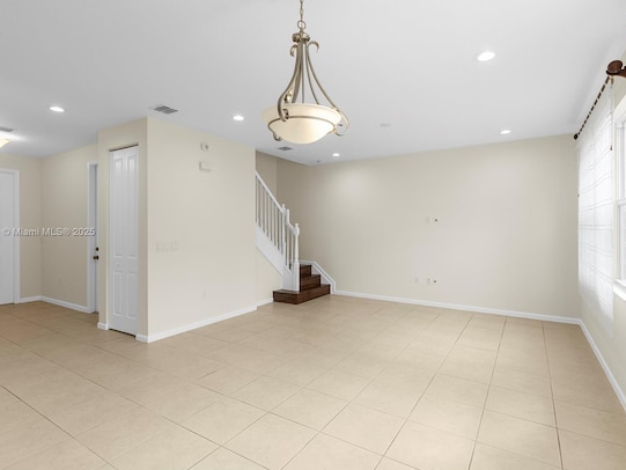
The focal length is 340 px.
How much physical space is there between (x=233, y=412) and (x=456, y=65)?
3.38 meters

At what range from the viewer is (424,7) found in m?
2.09

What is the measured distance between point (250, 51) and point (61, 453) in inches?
121

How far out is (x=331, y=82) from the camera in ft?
10.5

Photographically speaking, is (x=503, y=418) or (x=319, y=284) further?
(x=319, y=284)

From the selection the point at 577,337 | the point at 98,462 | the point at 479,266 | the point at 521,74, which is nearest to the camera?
the point at 98,462

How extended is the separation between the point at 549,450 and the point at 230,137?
5.03 meters

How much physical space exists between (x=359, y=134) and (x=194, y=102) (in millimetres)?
2379

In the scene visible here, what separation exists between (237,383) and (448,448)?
6.03 ft

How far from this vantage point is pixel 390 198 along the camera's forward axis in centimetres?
654

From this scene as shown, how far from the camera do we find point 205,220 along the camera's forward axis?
4964mm

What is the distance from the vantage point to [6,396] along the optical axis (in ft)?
9.54

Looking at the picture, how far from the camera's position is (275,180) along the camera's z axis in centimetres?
812

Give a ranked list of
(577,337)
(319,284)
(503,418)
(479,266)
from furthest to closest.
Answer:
(319,284) → (479,266) → (577,337) → (503,418)

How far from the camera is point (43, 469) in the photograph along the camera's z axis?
2024 mm

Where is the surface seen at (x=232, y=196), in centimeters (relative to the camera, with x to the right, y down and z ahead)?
(-130, -63, 540)

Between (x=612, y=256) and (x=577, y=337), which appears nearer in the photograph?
(x=612, y=256)

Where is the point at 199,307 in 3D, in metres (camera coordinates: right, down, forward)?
(-1.64, 1.04, 4.88)

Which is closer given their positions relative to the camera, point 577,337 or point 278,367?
point 278,367

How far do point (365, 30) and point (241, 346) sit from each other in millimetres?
3514

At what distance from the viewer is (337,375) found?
10.8ft

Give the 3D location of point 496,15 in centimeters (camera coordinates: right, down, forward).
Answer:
(120, -143, 216)

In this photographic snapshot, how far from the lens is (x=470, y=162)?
18.8 ft
